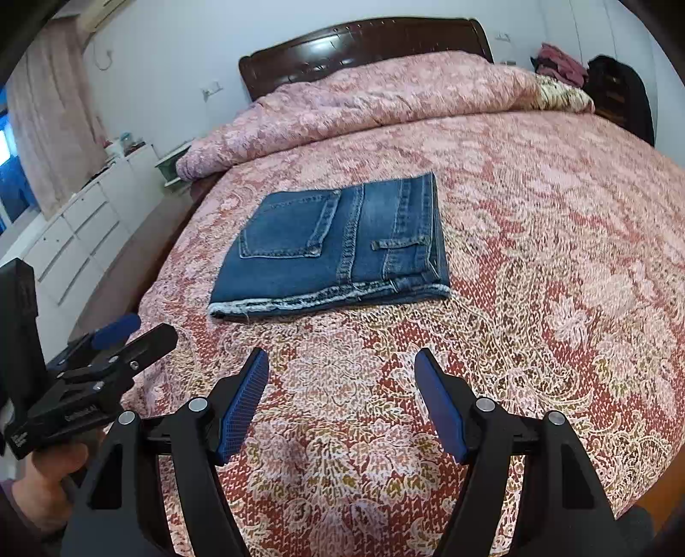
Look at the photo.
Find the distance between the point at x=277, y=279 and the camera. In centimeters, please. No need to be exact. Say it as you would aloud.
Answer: twenty-eight centimetres
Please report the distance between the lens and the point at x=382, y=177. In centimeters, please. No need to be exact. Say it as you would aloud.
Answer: forty-four centimetres
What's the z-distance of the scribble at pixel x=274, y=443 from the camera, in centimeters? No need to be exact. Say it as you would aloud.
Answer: no scribble in this image
